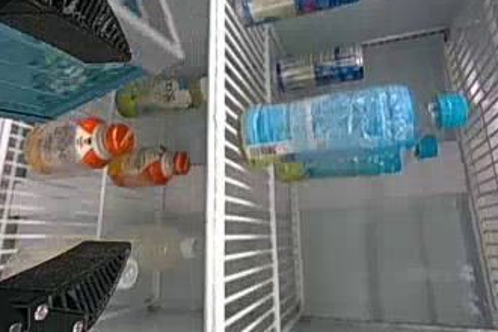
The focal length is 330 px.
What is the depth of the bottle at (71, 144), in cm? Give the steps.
True size: about 13.8 cm
Opposite edges: (24, 151), (133, 137)
Size in pixels = sqrt((133 - 24)^2 + (151 - 137)^2) = 110 px
Depth = focal length * true size / size in pixels = 330 * 13.8 / 110 = 41.4 cm
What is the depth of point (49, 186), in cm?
49.5
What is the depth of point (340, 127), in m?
0.298
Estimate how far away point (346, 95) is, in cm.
30.6
